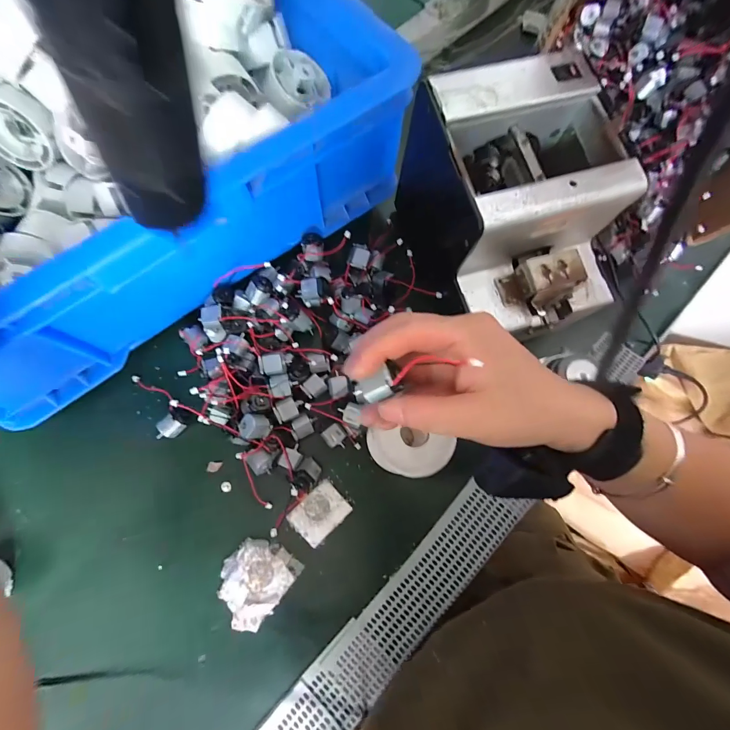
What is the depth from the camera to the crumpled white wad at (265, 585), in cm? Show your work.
Edge pixels: (289, 553), (232, 629)
True size across the view ≈ 7.9 cm
Size in the image = √((289 − 232)² + (629 − 553)²) = 95 px
Focal length ≈ 360 px
Depth = focal length × true size ÷ size in the image = 360 × 7.9 ÷ 95 = 29.9 cm
